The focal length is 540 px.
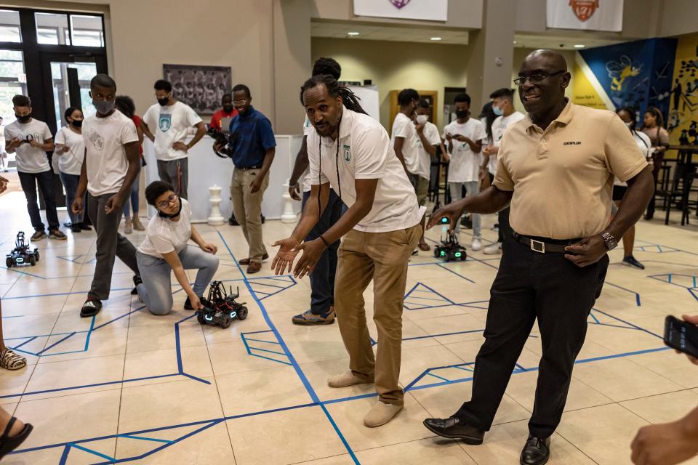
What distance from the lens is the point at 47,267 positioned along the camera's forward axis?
5.64 metres

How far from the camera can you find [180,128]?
6.63 m

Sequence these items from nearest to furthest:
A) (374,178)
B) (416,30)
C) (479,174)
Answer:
(374,178)
(479,174)
(416,30)

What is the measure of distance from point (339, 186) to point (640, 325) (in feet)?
9.31

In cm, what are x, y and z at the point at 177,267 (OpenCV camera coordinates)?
(-128, 26, 405)

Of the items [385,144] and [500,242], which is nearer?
[385,144]

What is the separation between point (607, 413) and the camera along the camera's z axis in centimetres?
289

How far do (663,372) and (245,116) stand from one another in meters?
4.08

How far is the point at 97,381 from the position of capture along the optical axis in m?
3.21

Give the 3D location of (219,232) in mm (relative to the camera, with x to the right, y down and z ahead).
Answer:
(-1787, -5, 7527)

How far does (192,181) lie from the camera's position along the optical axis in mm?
8039

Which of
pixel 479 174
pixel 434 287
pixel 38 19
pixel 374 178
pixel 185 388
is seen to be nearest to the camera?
pixel 374 178

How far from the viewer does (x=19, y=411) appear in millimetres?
2857

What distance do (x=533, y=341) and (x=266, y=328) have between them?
6.36 ft

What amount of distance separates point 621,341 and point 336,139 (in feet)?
8.68

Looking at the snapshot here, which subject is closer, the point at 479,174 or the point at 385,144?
the point at 385,144

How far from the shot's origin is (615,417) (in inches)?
112

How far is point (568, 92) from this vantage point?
14398 millimetres

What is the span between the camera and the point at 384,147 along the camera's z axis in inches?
103

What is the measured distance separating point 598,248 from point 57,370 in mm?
3124

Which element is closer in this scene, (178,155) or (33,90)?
(178,155)

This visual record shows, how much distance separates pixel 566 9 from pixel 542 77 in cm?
1014

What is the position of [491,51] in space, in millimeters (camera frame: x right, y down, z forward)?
(2719, -3470, 10398)
